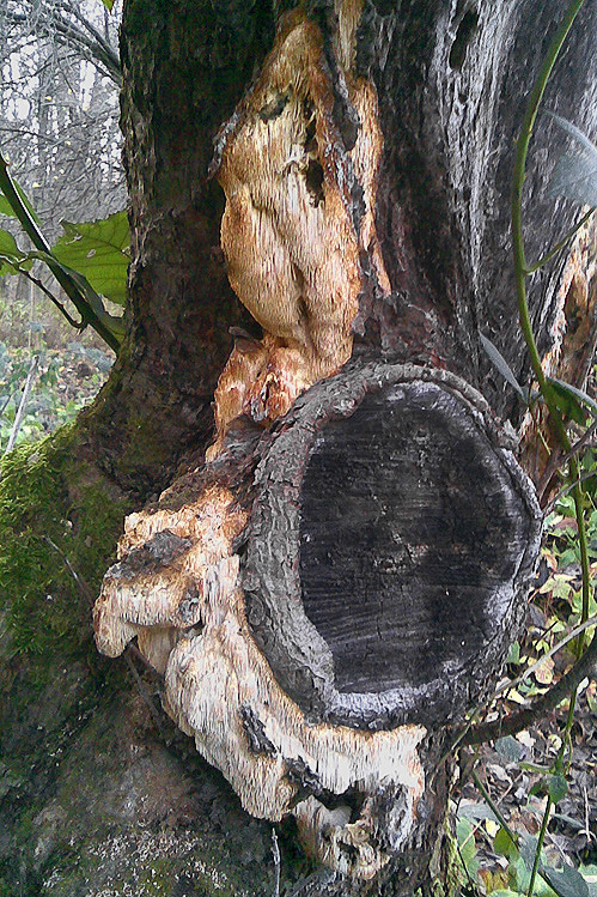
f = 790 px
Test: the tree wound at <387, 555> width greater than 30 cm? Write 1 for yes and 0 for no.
0

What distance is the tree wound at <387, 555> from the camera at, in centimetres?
approx. 55.8 cm

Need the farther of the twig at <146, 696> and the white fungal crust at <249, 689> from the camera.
the twig

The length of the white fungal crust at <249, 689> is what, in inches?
approx. 10.8 in

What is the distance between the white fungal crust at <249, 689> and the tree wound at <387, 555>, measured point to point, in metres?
approx. 0.135 m

